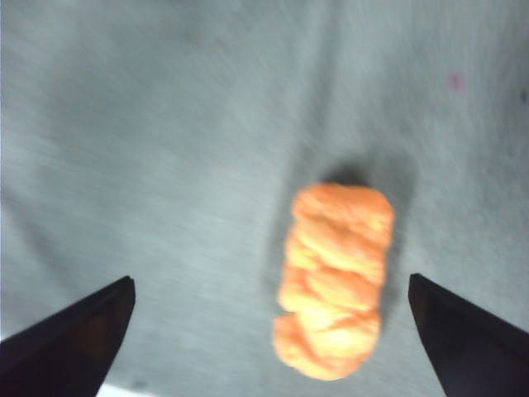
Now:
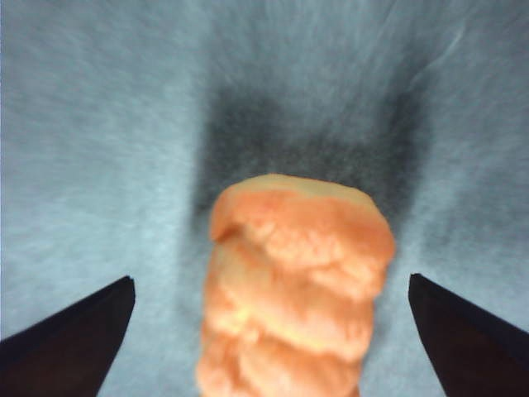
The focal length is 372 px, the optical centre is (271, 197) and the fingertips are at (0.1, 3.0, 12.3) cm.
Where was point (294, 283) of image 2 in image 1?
[339, 231]
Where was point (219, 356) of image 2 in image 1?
[295, 277]
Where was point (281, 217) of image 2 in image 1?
[333, 196]
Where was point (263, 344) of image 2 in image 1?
[321, 268]
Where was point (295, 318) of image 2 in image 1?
[341, 247]
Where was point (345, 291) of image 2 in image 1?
[367, 236]
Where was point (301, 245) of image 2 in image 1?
[343, 210]
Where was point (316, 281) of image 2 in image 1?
[352, 230]
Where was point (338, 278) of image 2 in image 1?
[363, 229]
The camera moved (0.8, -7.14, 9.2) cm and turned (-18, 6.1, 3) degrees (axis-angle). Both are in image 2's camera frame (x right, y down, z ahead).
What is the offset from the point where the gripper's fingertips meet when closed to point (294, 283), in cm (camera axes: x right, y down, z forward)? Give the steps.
Match in image 1: (339, 231)
Lens distortion: small
Corrected for the turn = (339, 231) rotated by (18, -6.1, -3) degrees = (298, 110)
Shift in y = 110 - 283 = -173 px
Pixels from centre = 110 - 197 = -87 px
Depth = (focal length · move down - pixels from centre · move ahead) / shift = (372 · (-7.14) - (-87) · 9.2) / (-173) = (-2656.08 - (-800.4)) / (-173) = -1855.68 / (-173) = 10.7 cm
Right of the camera = (x - centre x) · depth / focal length = (294 - 271) · 10.7 / 372 = 0.7 cm
Down from the camera = (y - centre y) · depth / focal length = (283 - 197) · 10.7 / 372 = 2.5 cm
From the fingertips = (right, down, depth) - fingertips = (0.7, 2.5, 10.7) - (0.1, 3.0, 12.3) = (0.6, -0.5, -1.6) cm
If I closed now, would that point be between the fingertips? yes
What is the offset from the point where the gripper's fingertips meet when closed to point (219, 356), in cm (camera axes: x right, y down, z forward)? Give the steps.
Match in image 1: (295, 277)
Lens distortion: small
Corrected for the turn = (295, 277) rotated by (18, -6.1, -3) degrees = (256, 158)
Shift in y = 158 - 356 = -198 px
Pixels from centre = 158 - 197 = -39 px
Depth = (focal length · move down - pixels from centre · move ahead) / shift = (372 · (-7.14) - (-39) · 9.2) / (-198) = (-2656.08 - (-358.8)) / (-198) = -2297.28 / (-198) = 11.6 cm
Right of the camera = (x - centre x) · depth / focal length = (219 - 271) · 11.6 / 372 = -1.6 cm
Down from the camera = (y - centre y) · depth / focal length = (356 - 197) · 11.6 / 372 = 5.0 cm
From the fingertips = (right, down, depth) - fingertips = (-1.6, 5.0, 11.6) - (0.1, 3.0, 12.3) = (-1.7, 2.0, -0.7) cm
If I closed now, would that point be between the fingertips? maybe
